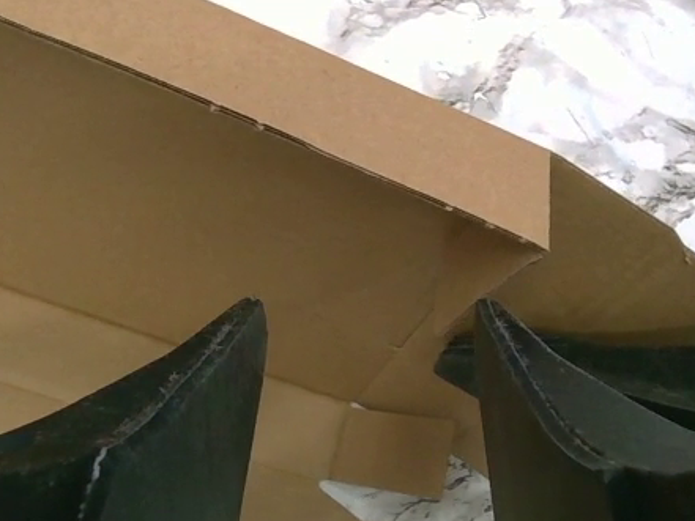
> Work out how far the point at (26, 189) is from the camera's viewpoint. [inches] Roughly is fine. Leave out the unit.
7
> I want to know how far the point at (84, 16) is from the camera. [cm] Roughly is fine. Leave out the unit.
11
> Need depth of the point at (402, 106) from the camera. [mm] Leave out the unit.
126
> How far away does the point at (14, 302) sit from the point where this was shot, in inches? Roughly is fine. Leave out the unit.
9
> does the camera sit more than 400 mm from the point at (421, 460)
no
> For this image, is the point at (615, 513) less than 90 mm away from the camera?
yes
